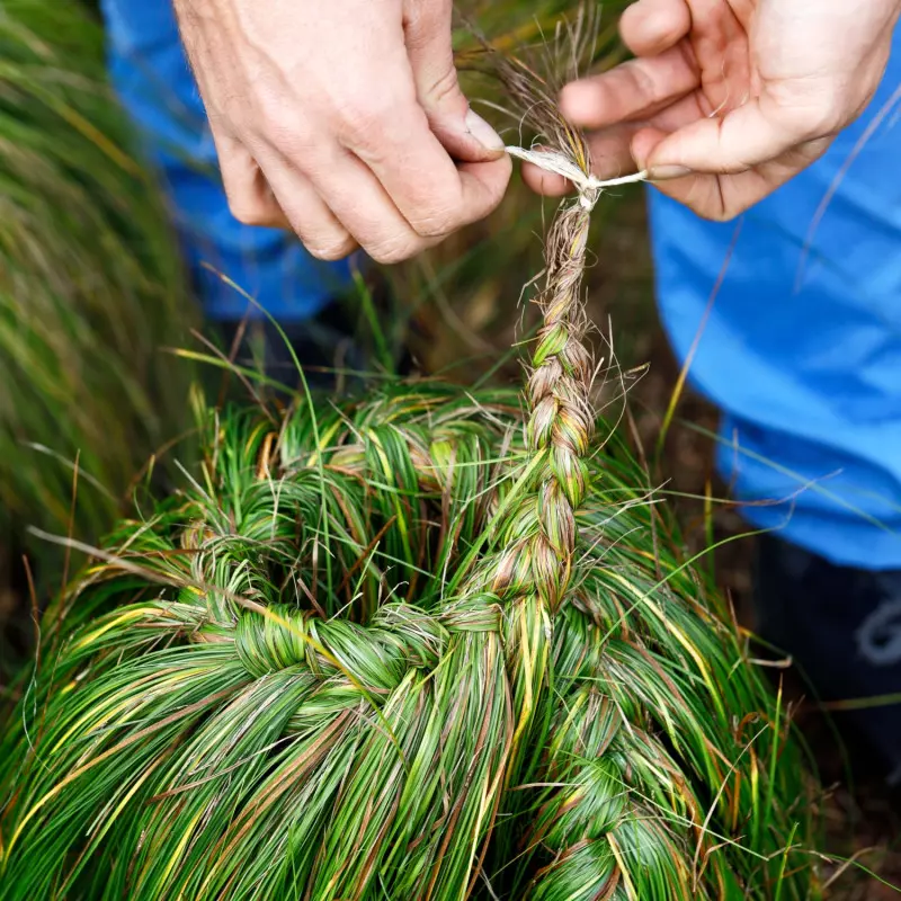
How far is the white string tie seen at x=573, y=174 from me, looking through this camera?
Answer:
Close to 0.503 m.
